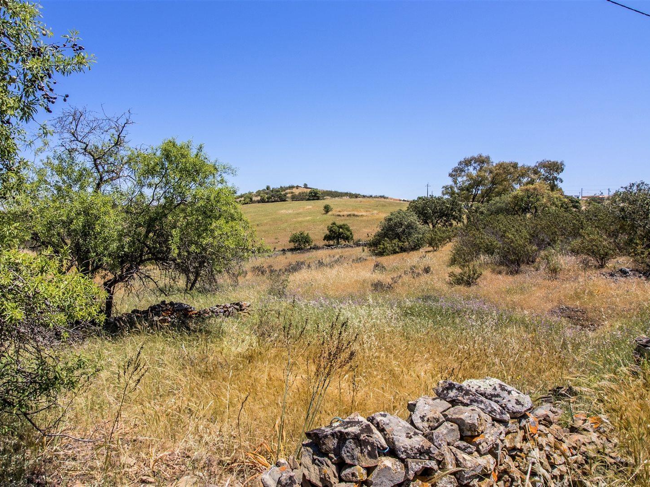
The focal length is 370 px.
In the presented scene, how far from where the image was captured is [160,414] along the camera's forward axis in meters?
4.00

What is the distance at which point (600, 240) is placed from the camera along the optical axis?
17.0 m

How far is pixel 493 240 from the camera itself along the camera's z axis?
816 inches

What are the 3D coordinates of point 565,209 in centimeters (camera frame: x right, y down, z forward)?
(2485, -354, 3988)

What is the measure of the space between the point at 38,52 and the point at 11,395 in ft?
10.2

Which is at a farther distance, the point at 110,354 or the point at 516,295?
the point at 516,295

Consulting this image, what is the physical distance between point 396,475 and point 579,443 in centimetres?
179

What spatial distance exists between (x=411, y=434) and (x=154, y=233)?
7.27 metres

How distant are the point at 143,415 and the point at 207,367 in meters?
1.32

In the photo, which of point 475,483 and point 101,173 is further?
point 101,173

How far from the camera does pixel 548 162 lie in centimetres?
6864

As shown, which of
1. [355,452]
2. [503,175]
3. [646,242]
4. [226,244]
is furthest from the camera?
[503,175]

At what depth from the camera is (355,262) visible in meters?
28.2

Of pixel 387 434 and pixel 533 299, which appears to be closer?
pixel 387 434

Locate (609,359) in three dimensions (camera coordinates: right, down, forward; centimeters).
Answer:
(446, 183, 611)

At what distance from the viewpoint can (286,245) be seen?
52023 mm

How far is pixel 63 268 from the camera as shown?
4491mm

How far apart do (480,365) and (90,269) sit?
24.6ft

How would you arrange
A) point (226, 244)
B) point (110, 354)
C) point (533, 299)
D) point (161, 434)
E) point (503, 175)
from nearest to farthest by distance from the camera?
point (161, 434) → point (110, 354) → point (226, 244) → point (533, 299) → point (503, 175)

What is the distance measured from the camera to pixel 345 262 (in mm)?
28888

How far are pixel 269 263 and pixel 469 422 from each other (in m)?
32.8

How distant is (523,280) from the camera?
1573 cm

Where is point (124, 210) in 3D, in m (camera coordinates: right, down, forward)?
(-4.64, -0.76, 8.16)
